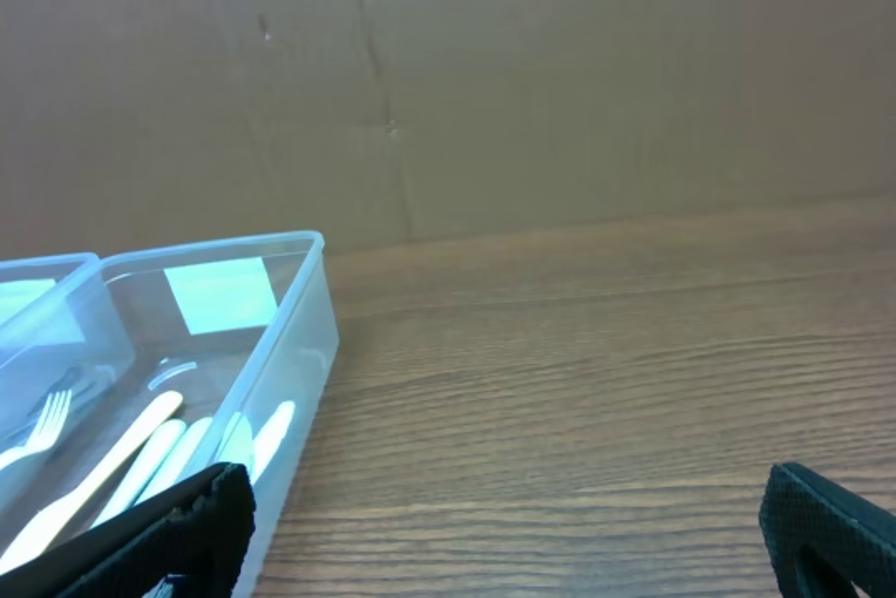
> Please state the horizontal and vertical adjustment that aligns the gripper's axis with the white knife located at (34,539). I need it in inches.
10.6 left; 7.2 down
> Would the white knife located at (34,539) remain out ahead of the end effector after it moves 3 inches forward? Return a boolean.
true
